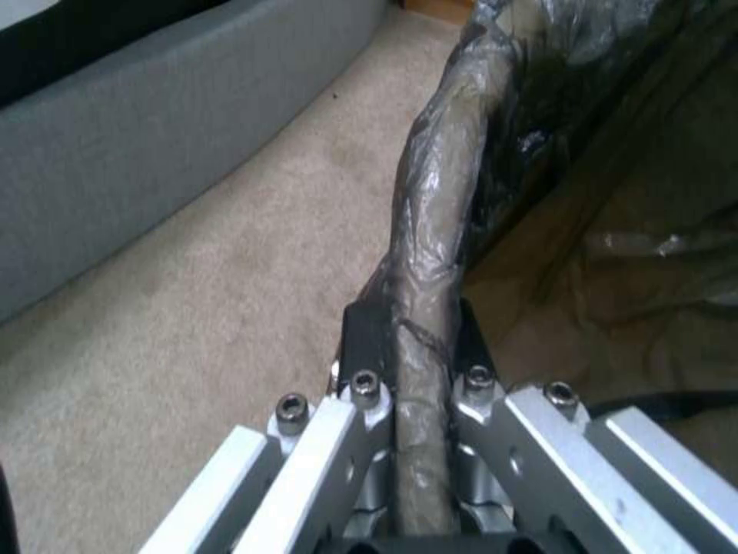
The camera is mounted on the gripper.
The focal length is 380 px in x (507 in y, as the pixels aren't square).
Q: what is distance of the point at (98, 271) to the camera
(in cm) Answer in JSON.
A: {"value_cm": 52.0}
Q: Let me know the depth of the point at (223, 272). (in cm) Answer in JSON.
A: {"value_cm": 55.1}
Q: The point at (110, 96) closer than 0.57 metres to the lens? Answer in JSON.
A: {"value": true}
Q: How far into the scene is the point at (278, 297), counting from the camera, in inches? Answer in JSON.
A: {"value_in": 21.1}
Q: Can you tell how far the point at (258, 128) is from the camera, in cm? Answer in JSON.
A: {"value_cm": 66.3}
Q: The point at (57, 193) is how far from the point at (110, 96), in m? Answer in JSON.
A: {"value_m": 0.106}
